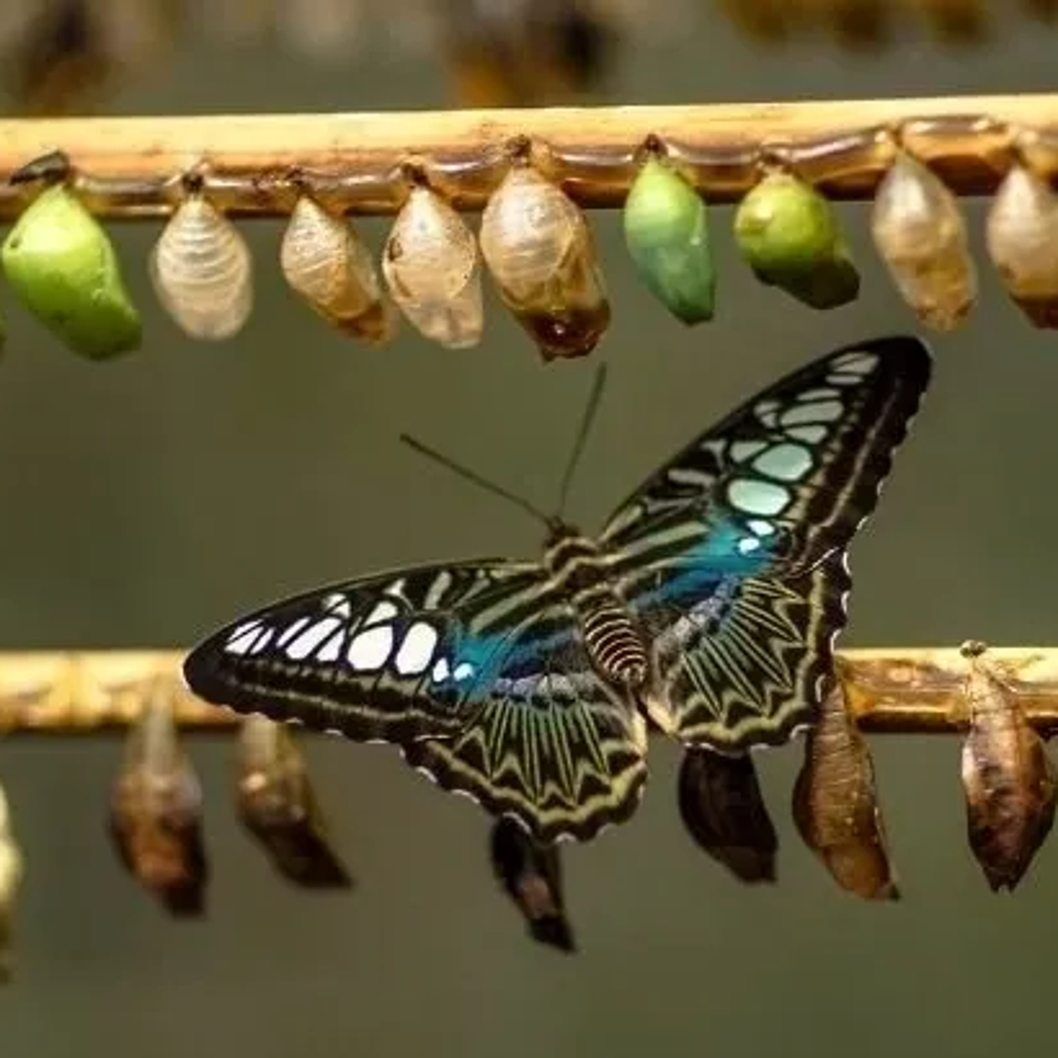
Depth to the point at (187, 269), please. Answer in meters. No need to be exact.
0.41 meters.
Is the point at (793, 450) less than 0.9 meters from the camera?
Yes.
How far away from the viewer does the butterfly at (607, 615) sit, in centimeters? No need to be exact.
41 centimeters.
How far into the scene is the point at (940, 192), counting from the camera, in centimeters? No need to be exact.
39 centimeters.
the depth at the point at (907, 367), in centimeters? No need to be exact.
41 centimeters.
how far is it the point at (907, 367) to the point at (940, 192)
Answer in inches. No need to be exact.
1 inch.
